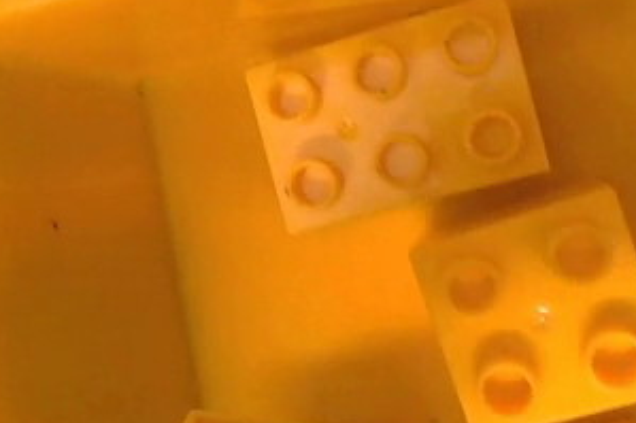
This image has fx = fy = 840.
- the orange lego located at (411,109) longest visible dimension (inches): 2
